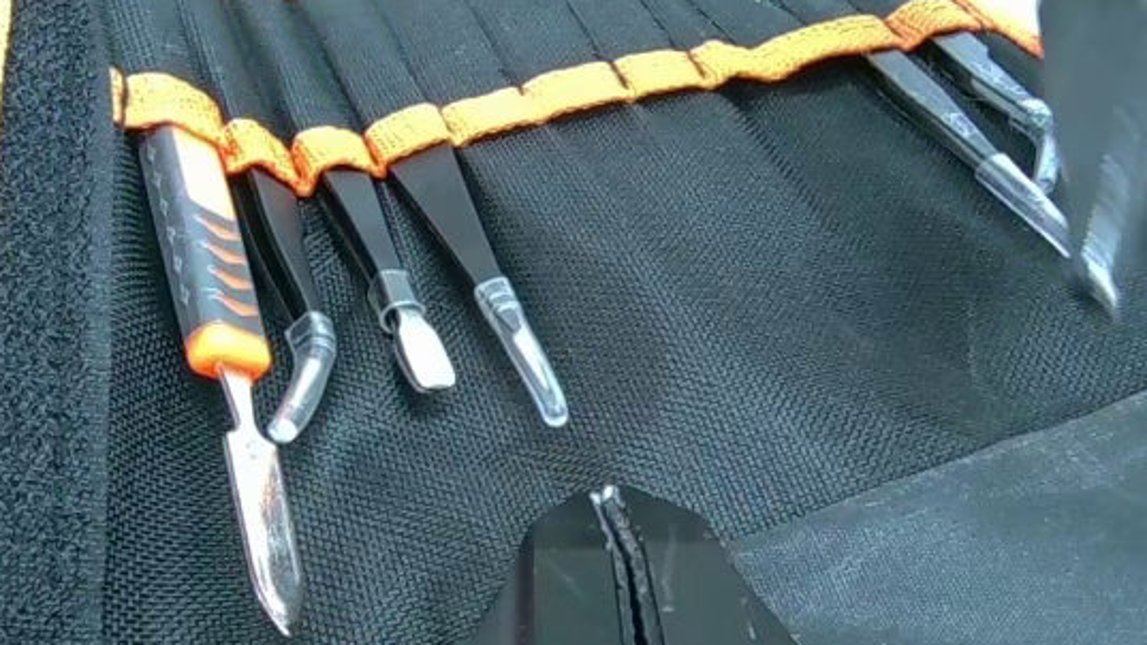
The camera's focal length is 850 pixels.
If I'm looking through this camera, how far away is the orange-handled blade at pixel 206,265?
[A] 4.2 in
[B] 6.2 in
[A] 4.2 in
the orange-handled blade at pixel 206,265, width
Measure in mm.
10 mm.
